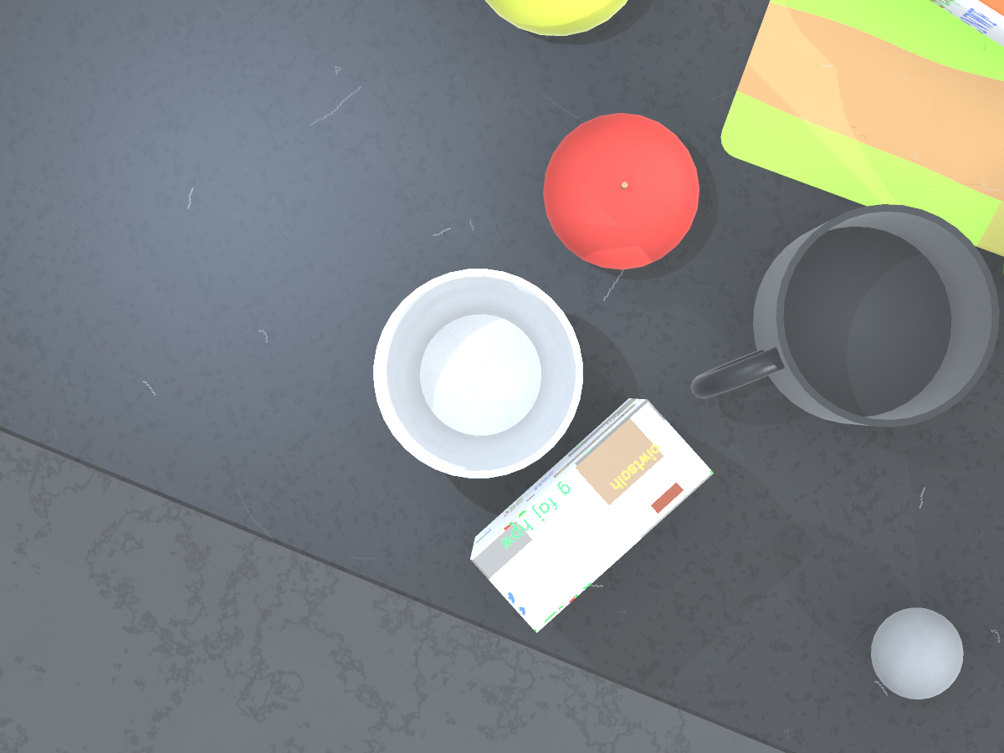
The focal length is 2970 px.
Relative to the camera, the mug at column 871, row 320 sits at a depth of 1.31 metres.
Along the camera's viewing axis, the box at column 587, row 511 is 1.14 metres out.
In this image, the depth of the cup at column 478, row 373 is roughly 1.31 metres.
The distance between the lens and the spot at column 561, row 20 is 1.26 metres.
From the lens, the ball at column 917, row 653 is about 1.28 metres away.
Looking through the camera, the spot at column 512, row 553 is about 1.14 metres away.
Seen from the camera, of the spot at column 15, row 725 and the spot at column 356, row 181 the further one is the spot at column 15, row 725.
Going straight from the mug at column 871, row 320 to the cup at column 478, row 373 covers 0.18 metres.
